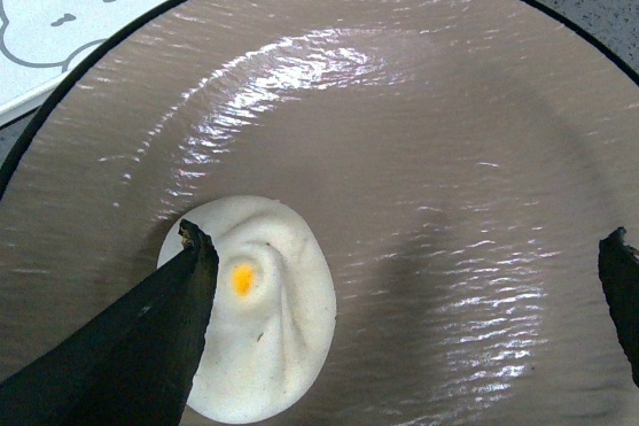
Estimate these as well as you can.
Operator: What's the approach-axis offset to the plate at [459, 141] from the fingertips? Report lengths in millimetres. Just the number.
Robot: 76
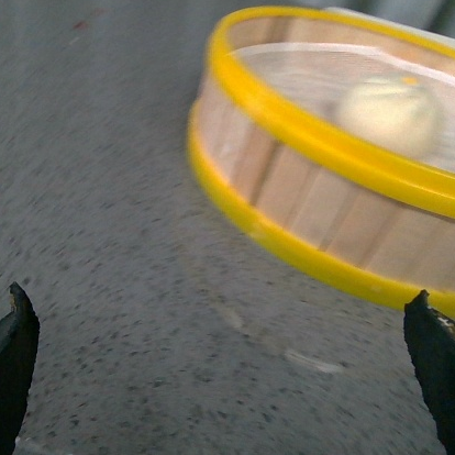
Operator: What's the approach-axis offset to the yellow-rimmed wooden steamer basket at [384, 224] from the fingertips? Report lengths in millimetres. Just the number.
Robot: 71
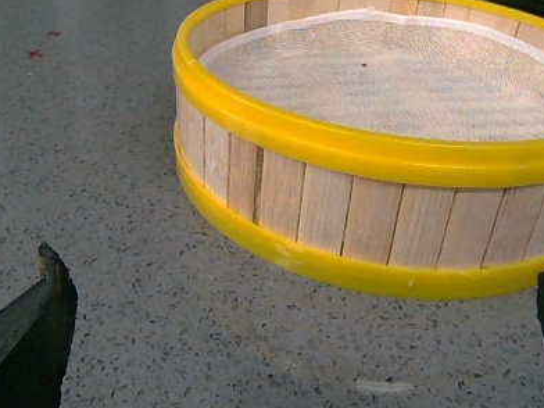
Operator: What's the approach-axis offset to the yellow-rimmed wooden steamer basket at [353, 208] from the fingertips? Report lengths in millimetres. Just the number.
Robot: 86
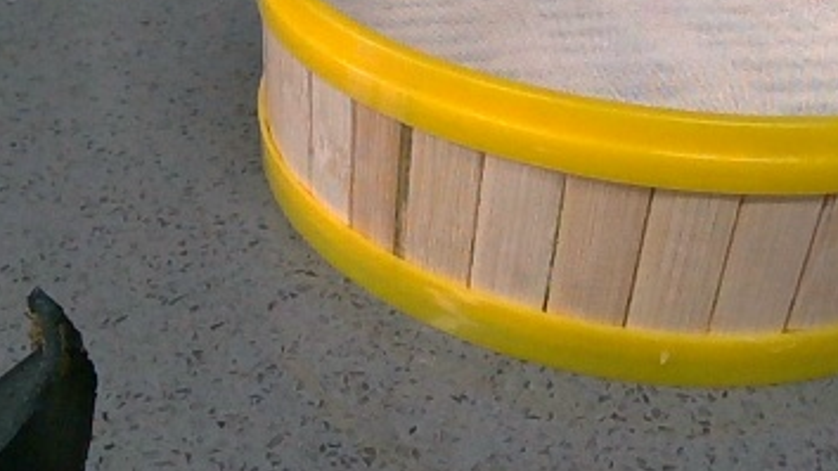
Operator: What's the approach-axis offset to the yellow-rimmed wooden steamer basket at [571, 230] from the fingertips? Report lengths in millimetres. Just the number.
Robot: 84
